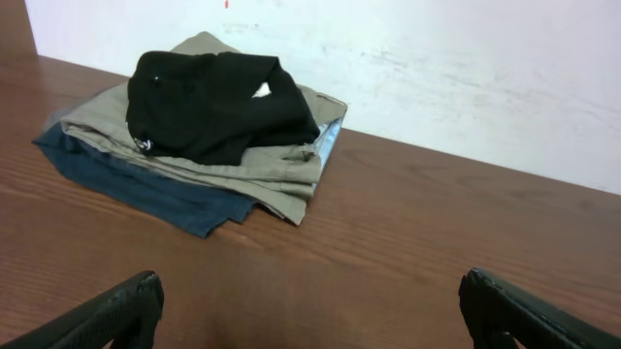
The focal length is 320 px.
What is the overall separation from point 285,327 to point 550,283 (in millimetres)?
327

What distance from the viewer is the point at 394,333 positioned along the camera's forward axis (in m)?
0.271

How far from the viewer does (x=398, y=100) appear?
0.573m

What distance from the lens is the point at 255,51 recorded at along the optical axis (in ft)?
1.798

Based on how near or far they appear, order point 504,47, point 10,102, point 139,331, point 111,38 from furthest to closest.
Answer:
point 111,38 > point 504,47 > point 10,102 > point 139,331

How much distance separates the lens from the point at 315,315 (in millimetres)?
268

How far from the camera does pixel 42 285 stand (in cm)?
23.7

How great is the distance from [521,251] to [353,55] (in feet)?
1.278

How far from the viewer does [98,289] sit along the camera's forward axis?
0.801ft

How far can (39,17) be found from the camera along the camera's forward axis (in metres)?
0.545

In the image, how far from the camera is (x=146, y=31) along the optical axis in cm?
54.3

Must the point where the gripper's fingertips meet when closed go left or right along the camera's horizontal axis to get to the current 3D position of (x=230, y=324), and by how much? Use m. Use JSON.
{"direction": "left", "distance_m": 0.064}

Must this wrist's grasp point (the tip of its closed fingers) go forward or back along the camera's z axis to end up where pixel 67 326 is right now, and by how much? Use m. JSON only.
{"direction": "back", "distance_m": 0.034}

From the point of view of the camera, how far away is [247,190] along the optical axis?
329mm

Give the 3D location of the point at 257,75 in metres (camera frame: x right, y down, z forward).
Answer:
(-0.074, -0.133, 0.418)

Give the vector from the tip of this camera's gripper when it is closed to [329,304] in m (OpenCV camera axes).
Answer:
(0.015, 0.082, 0.185)

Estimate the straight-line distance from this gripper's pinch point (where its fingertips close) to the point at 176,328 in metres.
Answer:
0.189

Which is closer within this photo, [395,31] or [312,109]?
[312,109]

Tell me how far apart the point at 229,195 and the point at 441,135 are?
0.439m

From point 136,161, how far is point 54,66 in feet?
1.353

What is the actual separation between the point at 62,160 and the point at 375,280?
348mm

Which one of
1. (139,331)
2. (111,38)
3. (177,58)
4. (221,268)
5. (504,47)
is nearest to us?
(139,331)

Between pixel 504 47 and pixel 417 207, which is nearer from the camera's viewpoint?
pixel 417 207

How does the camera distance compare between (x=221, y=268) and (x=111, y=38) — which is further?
(x=111, y=38)

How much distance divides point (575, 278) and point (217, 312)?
0.429m

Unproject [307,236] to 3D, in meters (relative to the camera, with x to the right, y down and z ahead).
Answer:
(-0.007, 0.067, 0.347)

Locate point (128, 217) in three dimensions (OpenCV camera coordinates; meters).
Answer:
(-0.183, 0.042, 0.311)
